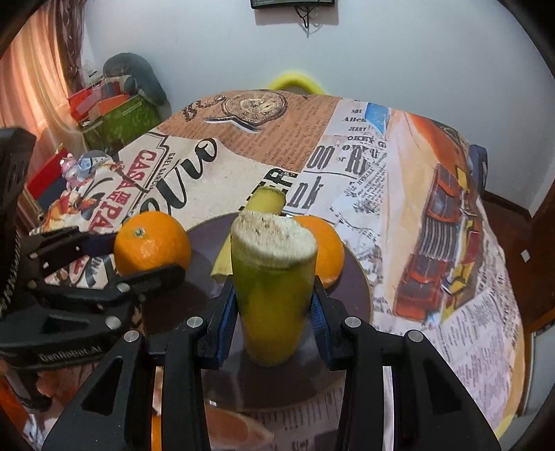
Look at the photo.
Straight-line distance, the spot at pixel [406, 75] to the spot at pixel [199, 241] (millimeters)? approx. 1176 millimeters
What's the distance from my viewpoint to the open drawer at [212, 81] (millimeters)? I can't spot any open drawer.
Checking: how far is the spot at pixel [310, 118] from my camera right now (millimeters)? approx. 355 millimeters
